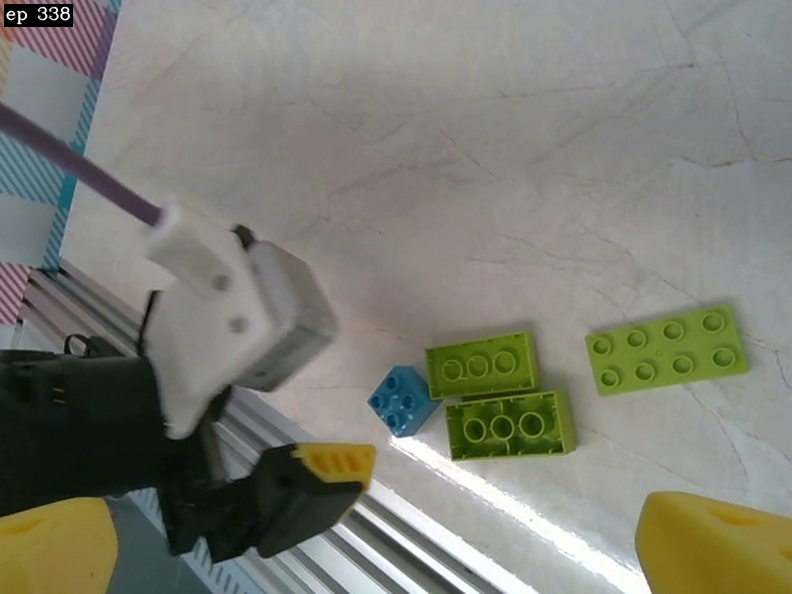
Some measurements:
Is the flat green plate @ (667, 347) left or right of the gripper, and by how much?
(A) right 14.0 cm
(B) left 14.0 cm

A

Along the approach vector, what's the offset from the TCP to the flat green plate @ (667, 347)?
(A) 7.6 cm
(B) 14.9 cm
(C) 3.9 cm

B

